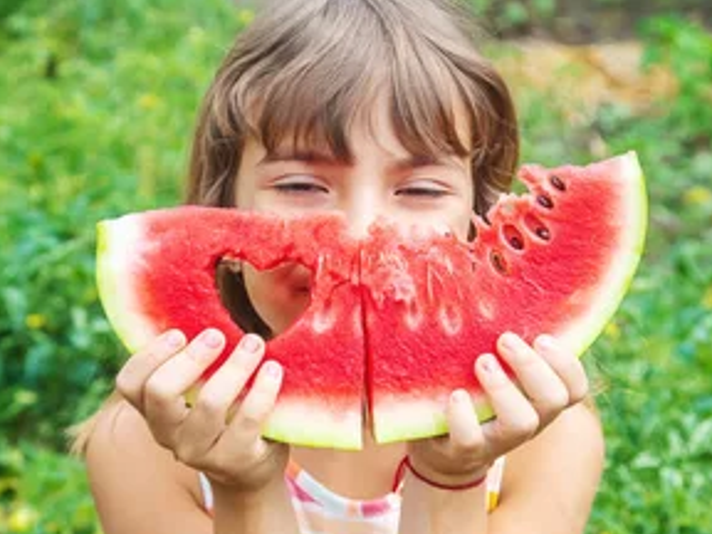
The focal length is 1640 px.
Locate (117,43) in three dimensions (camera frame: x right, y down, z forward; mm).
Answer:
(-850, -797, 5834)

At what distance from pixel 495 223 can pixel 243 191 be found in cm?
33

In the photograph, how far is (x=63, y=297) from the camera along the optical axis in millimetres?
3769

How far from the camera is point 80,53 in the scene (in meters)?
6.08

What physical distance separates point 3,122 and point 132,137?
468mm

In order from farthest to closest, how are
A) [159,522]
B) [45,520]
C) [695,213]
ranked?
[695,213]
[45,520]
[159,522]

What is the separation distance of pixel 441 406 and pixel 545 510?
0.39 m

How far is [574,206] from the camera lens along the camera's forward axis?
207cm

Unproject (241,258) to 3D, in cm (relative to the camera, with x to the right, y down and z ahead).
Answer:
(-13, -1, 191)

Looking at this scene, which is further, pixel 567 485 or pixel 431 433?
pixel 567 485

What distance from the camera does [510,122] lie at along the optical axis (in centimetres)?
225

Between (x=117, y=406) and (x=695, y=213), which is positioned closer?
(x=117, y=406)

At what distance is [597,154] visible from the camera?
198 inches

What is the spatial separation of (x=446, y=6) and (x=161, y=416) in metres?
0.81

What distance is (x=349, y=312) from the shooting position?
74.2 inches

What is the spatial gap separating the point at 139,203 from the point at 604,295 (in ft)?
7.39

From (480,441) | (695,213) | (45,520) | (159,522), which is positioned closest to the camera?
(480,441)

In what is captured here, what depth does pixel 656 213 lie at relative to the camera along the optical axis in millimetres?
5065

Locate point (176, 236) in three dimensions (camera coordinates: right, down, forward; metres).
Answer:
(-0.21, -0.04, 1.94)

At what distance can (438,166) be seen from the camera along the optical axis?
2.02m

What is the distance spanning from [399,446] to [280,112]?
1.60 feet

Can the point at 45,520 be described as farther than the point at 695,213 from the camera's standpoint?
No

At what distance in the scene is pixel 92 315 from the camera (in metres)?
3.70
